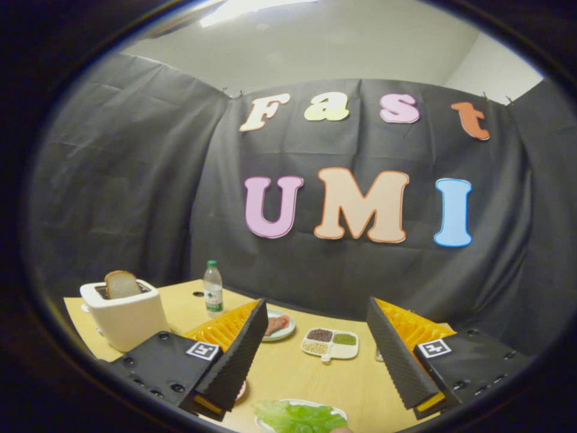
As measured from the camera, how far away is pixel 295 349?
0.428 meters

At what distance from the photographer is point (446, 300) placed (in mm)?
501

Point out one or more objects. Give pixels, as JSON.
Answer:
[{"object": "wooden table", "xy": [305, 376]}]

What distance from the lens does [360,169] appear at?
0.716 m

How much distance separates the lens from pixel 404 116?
66.4 centimetres

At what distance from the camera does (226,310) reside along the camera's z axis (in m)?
0.633

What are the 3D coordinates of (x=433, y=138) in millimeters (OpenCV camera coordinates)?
(588, -398, 603)

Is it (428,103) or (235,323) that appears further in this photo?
(428,103)

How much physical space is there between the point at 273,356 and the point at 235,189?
815mm

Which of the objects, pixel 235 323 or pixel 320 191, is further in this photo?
pixel 320 191

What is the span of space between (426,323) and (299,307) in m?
0.778

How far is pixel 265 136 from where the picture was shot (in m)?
0.914

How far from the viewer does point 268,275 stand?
0.831 meters

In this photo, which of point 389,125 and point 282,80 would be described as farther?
point 282,80

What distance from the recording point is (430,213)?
59.0cm

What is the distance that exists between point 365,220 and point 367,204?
0.071m

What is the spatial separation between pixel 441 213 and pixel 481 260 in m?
0.287

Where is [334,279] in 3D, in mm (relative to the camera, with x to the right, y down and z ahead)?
(173, 281, 715)
